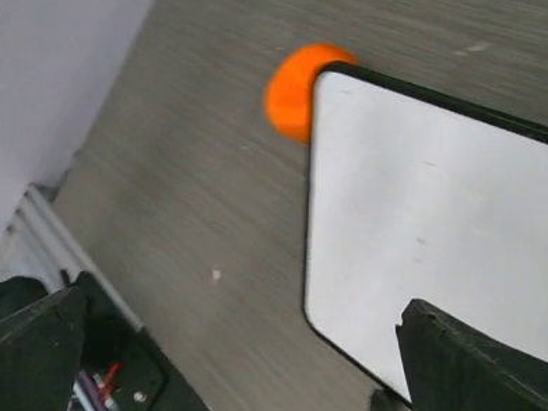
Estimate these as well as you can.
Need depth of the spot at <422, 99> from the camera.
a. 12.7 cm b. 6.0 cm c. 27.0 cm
c. 27.0 cm
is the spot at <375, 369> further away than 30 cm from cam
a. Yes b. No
a. Yes
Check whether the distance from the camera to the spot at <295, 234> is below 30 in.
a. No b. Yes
b. Yes
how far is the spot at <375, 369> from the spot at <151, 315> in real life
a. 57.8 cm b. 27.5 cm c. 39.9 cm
b. 27.5 cm
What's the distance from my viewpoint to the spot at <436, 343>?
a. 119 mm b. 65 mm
a. 119 mm
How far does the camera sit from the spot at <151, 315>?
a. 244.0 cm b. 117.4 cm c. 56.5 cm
c. 56.5 cm
